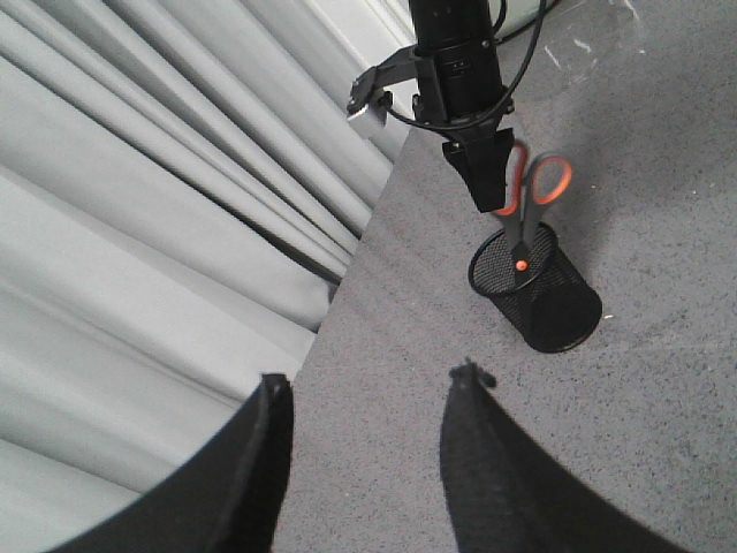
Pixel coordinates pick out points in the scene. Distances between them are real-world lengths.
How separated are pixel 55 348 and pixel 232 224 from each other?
0.930ft

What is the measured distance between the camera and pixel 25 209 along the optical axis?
60.5 centimetres

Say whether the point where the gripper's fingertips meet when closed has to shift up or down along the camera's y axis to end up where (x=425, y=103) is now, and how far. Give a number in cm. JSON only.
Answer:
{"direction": "up", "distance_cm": 14.6}

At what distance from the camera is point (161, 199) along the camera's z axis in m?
0.749

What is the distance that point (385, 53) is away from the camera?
41.84 inches

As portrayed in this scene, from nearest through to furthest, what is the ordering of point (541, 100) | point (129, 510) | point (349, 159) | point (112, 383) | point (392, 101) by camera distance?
point (129, 510) < point (392, 101) < point (112, 383) < point (541, 100) < point (349, 159)

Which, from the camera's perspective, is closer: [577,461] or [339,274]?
[577,461]

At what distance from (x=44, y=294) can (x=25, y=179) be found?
12.7 cm

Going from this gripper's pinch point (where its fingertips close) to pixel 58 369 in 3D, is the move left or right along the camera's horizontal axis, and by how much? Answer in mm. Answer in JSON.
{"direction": "left", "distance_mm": 327}

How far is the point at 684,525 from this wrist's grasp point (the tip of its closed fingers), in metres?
0.368

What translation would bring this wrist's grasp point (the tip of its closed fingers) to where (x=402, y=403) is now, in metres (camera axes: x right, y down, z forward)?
(0.037, 0.135, 0.519)

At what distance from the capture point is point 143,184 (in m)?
0.733

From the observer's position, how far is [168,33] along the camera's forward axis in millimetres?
787

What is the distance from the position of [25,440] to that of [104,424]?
74mm

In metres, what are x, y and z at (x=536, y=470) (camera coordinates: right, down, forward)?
(0.023, 0.030, 0.079)

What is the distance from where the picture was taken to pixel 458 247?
75.4 centimetres

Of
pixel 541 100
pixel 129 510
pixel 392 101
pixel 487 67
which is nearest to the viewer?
pixel 129 510

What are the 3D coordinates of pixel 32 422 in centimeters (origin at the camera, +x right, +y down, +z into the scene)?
(-35.3, 17.7, 60.1)

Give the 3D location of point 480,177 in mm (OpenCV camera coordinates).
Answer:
(88, -60, 451)

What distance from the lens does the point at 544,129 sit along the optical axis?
78.3 centimetres

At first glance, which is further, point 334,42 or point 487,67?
point 334,42

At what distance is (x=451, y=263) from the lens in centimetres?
74.0

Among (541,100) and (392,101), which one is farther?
(541,100)

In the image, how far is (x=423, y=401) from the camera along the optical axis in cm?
61.6

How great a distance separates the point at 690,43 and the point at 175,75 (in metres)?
0.659

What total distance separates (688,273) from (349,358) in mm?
417
